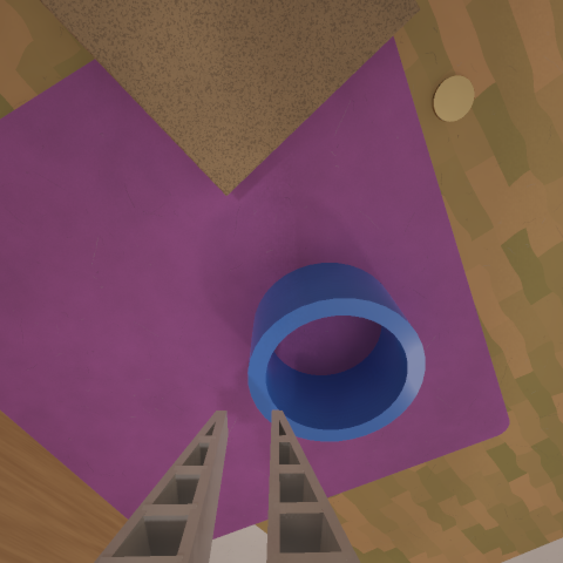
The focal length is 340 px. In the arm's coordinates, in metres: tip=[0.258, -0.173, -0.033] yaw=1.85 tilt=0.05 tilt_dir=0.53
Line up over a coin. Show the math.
Coin: pixel (453, 99)
Where the gripper would land: (255, 360)
Error right in the image ≈ 0.099 m
Error up in the image ≈ 0.125 m
Image right, in the arm's axes = (cos(yaw), sin(yaw)) = (cos(1.85), sin(1.85)) = (-0.276, 0.961)
Image up, in the arm's axes = (-sin(yaw), cos(yaw)) = (-0.961, -0.276)
Move = error right * image right + error up * image up = 0.099 * (-0.276, 0.961) + 0.125 * (-0.961, -0.276) = (-0.147, 0.061) m
Target = tip + move = (0.258, -0.173) + (-0.147, 0.061) = (0.111, -0.112) m
Length of the move = sqrt((-0.147)^2 + 0.061^2) = 0.159 m
Lined up before the move (within 0.02 m)? 0.159 >= 0.02, so no
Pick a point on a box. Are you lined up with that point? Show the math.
Box: pixel (231, 65)
Where the gripper would land: (255, 360)
Error right in the image ≈ -0.009 m
Error up in the image ≈ 0.133 m
Image right, in the arm's axes = (cos(yaw), sin(yaw)) = (cos(1.85), sin(1.85)) = (-0.276, 0.961)
Image up, in the arm's axes = (-sin(yaw), cos(yaw)) = (-0.961, -0.276)
Move = error right * image right + error up * image up = -0.009 * (-0.276, 0.961) + 0.133 * (-0.961, -0.276) = (-0.125, -0.045) m
Target = tip + move = (0.258, -0.173) + (-0.125, -0.045) = (0.133, -0.218) m
Length of the move = sqrt((-0.125)^2 + (-0.045)^2) = 0.133 m
Lined up (within 0.02 m)? 0.133 >= 0.02, so no
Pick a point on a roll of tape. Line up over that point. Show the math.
Roll of tape: pixel (350, 389)
Where the gripper would land: (255, 360)
Error right in the image ≈ 0.059 m
Error up in the image ≈ -0.046 m
Image right, in the arm's axes = (cos(yaw), sin(yaw)) = (cos(1.85), sin(1.85)) = (-0.276, 0.961)
Image up, in the arm's axes = (-sin(yaw), cos(yaw)) = (-0.961, -0.276)
Move = error right * image right + error up * image up = 0.059 * (-0.276, 0.961) + (-0.046) * (-0.961, -0.276) = (0.028, 0.069) m
Target = tip + move = (0.258, -0.173) + (0.028, 0.069) = (0.286, -0.104) m
Length of the move = sqrt(0.028^2 + 0.069^2) = 0.074 m
Lined up before the move (within 0.02 m)? 0.074 >= 0.02, so no
